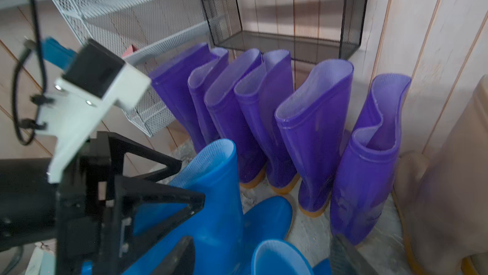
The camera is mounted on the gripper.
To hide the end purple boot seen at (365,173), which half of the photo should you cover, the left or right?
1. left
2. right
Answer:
2.
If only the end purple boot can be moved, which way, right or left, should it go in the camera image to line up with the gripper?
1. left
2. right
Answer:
1.
